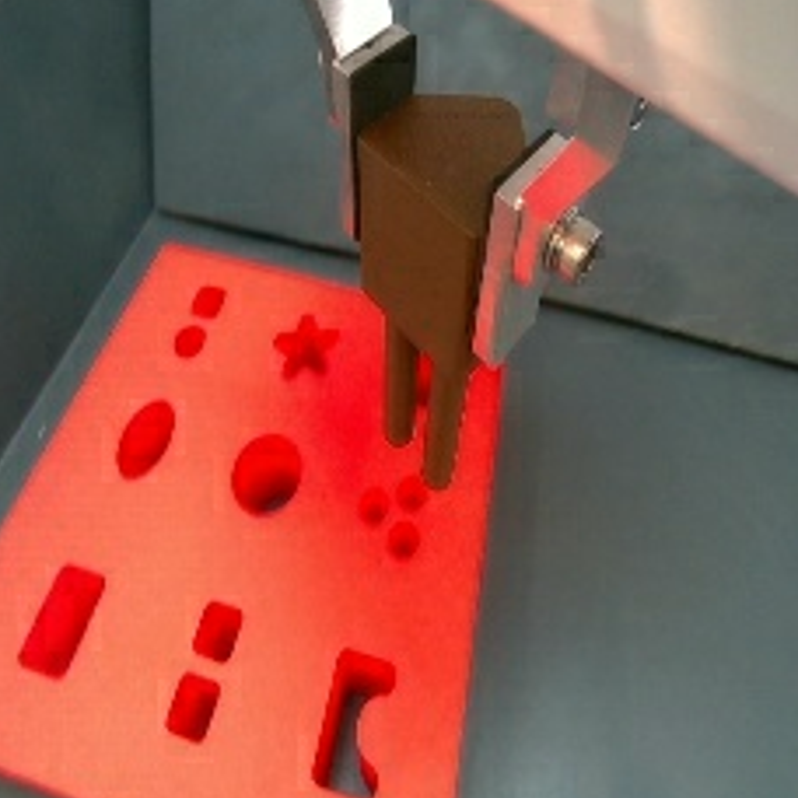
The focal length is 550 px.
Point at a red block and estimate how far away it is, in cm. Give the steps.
Location: (222, 551)
Edge pixels: (7, 514), (476, 568)
Size in the image = √((476 − 7)² + (568 − 514)²) = 472 px
Real size ≈ 23.1 cm
Depth = focal length × real size / size in the image = 550 × 23.1 / 472 = 26.9 cm
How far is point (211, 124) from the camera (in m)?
0.428
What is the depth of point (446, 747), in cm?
22.3
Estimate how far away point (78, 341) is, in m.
0.384
